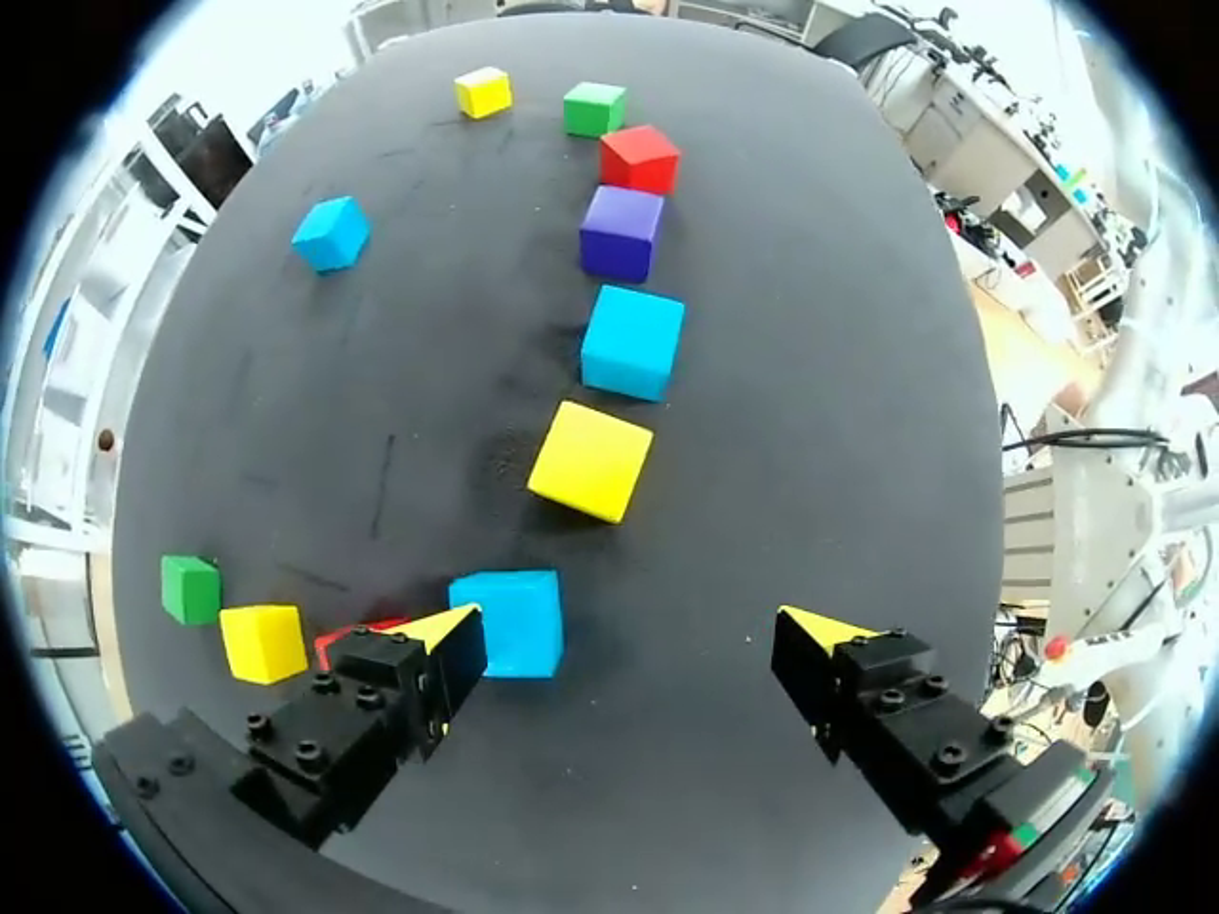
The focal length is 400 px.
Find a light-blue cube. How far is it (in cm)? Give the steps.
Pixel: (629, 351)
Edges: (587, 332), (674, 353)
Size in the image = sqrt((674 - 587)^2 + (353 - 332)^2) = 89 px
Real size ≈ 3.0 cm
Distance = focal length * real size / size in the image = 400 * 3.0 / 89 = 13.5 cm
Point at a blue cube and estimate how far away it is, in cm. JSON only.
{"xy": [332, 237], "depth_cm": 13.7}
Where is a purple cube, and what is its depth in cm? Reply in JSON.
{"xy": [619, 227], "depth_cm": 13.8}
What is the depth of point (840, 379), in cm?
16.6
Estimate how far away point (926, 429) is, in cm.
16.6
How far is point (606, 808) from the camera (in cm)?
12.0
